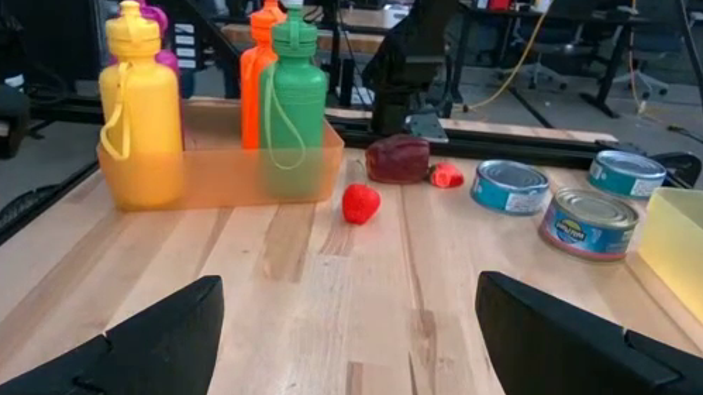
What's the depth of the red strawberry seen at (x=362, y=201) in this frame in inches? Tell me briefly.

Somewhere near 18.7 inches.

Left/right offset of the red strawberry seen at (x=362, y=201) with respect to the end effector in inches? Tell me briefly.

Probably 1.4 inches to the right.

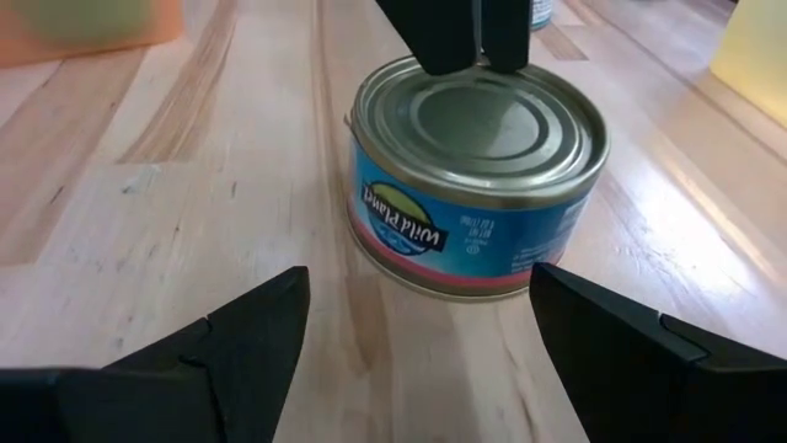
What's the depth of the tuna can seen at (x=482, y=147) in this frame in inches? Tell me briefly.

Somewhere near 4.4 inches.

Left/right offset of the tuna can seen at (x=482, y=147) with respect to the end effector in inches? Tell me briefly.

Probably 0.6 inches to the right.

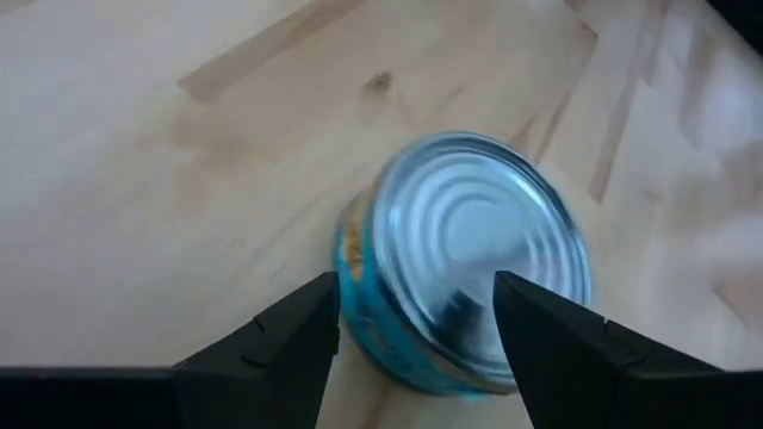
What's the depth of the can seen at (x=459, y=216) in this frame in inches? Tell me briefly.

Somewhere near 4.7 inches.

Left/right offset of the can with respect to the end effector in inches? Tell me briefly.

Probably 0.5 inches to the right.

